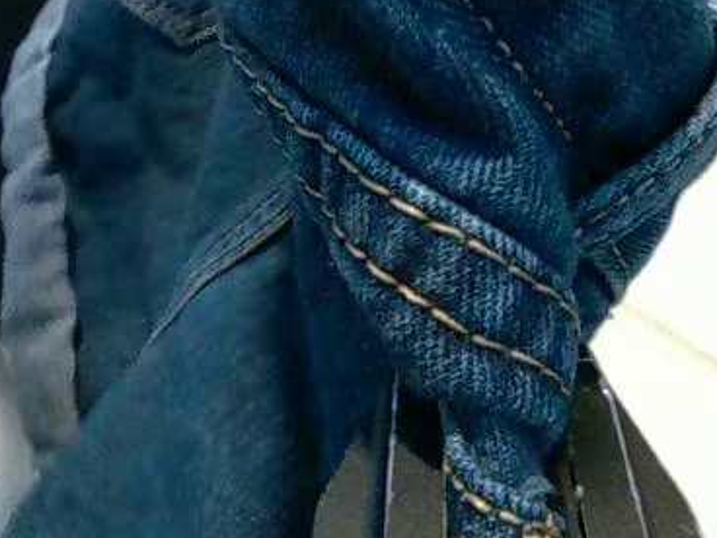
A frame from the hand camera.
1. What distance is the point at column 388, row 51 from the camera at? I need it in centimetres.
7.3 centimeters
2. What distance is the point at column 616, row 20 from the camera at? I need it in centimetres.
7.4 centimeters
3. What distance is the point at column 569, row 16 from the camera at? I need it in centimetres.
7.3 centimeters
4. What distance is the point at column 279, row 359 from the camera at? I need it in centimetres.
11.9 centimeters
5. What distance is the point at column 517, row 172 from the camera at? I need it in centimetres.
7.2 centimeters
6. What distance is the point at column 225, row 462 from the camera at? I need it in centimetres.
11.7 centimeters
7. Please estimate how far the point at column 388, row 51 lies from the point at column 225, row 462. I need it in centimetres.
6.8 centimeters
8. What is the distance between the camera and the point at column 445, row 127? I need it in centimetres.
7.4 centimeters
